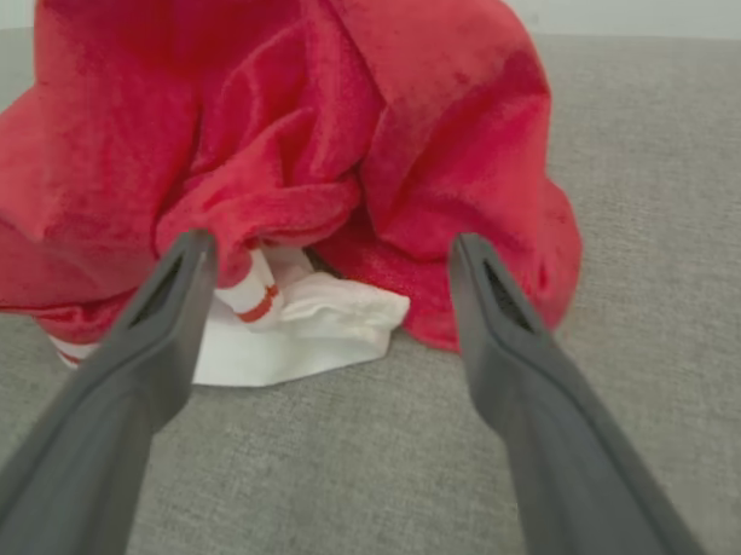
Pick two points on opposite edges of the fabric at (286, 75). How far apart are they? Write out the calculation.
Real size ~ 14.5 cm
Edge pixels: (36, 72), (545, 79)
Apparent size = sqrt((545 - 36)**2 + (79 - 72)**2) = 509 px
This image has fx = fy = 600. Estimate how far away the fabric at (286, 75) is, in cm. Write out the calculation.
Distance from the camera = focal length * real size / apparent size = 600 * 14.5 / 509 = 17.1 cm
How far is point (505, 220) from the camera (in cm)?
17.8
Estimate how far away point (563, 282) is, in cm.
18.8
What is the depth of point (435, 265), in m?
0.19
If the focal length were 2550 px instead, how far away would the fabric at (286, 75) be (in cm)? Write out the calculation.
Distance from the camera = focal length * real size / apparent size = 2550 * 14.5 / 509 = 72.6 cm
